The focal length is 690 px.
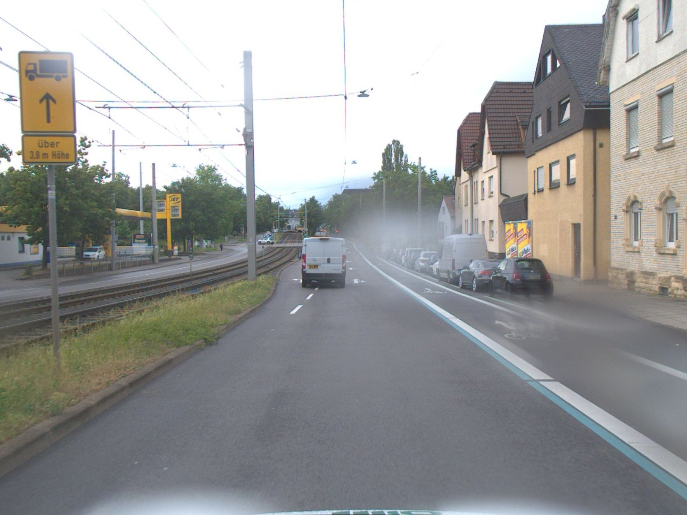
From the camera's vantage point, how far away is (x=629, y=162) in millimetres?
25881

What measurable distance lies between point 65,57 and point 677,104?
19.7m

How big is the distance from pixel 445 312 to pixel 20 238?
50.3 metres

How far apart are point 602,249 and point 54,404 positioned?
91.0 feet

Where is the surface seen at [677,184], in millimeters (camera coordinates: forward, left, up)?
(22019, -10661, 2212)

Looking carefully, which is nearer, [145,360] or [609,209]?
[145,360]

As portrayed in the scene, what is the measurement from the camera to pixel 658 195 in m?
23.3

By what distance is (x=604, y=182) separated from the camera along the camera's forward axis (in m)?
31.0

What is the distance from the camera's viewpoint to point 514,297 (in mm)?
24696

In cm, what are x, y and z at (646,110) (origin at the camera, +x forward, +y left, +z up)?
(2417, -1064, 491)

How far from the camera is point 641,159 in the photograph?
2469 cm

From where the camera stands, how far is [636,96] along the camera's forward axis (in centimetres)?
2511

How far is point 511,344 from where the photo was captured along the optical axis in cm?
1221

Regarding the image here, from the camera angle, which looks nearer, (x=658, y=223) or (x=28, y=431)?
(x=28, y=431)

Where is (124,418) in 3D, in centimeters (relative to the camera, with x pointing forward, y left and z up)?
(646, 203, -142)

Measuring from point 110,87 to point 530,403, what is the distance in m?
5.86

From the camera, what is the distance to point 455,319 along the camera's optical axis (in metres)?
16.8

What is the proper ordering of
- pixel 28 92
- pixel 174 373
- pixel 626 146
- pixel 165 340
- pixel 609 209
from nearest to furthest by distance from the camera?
pixel 28 92 → pixel 174 373 → pixel 165 340 → pixel 626 146 → pixel 609 209

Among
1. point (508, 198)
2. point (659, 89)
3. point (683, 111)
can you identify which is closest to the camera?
point (683, 111)

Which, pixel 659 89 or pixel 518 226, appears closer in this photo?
pixel 659 89

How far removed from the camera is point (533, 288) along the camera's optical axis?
2448 centimetres

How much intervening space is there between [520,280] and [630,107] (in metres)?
7.57

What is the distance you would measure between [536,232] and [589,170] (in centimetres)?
890
